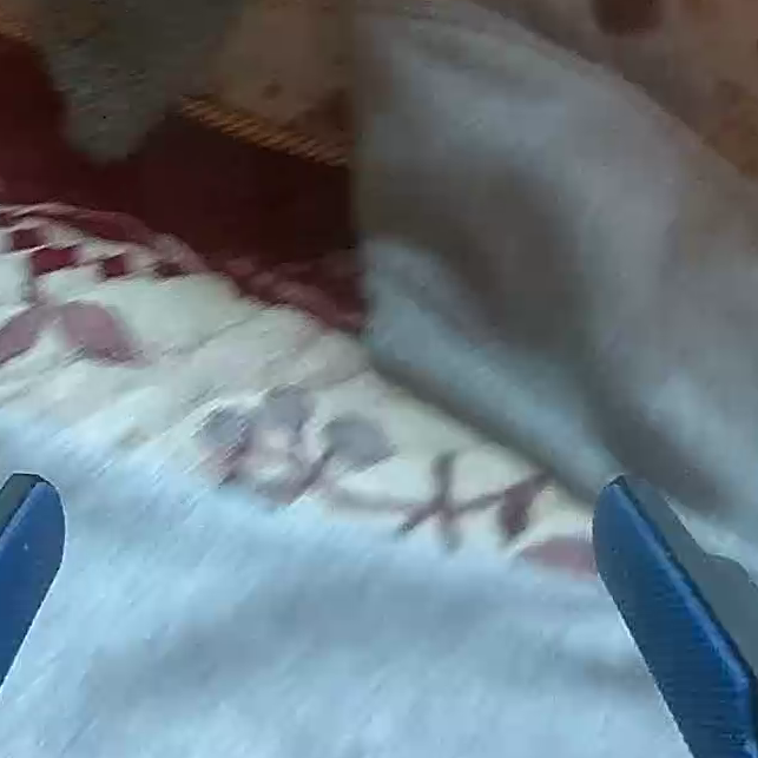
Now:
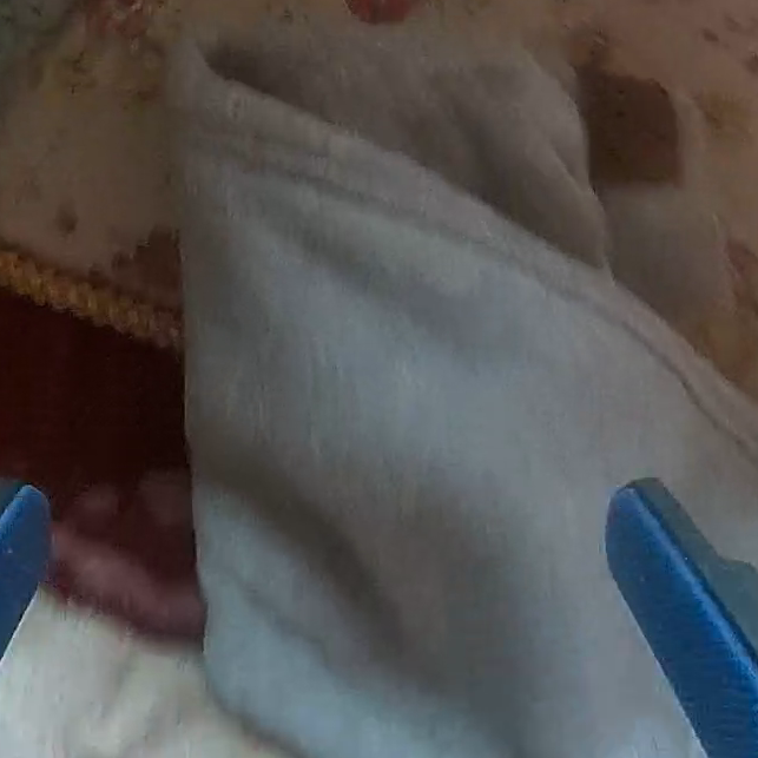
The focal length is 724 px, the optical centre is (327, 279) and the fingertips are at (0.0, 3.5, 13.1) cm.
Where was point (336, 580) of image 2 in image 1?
[462, 276]
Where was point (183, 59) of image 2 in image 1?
out of view
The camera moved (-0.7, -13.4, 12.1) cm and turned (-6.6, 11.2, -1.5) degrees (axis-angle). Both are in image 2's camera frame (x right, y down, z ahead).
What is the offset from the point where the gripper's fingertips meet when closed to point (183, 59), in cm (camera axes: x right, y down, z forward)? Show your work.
Same point in image 1: out of view, so can't triangulate
Depth ≈ 21.7 cm
Right of the camera ≈ -4.5 cm
Down from the camera ≈ -6.9 cm
Offset = (right, down, depth) - fingertips = (-4.5, -6.9, 21.7) - (0.0, 3.5, 13.1) = (-4.5, -10.4, 8.6) cm
Would closing now pinch that exact spot? no
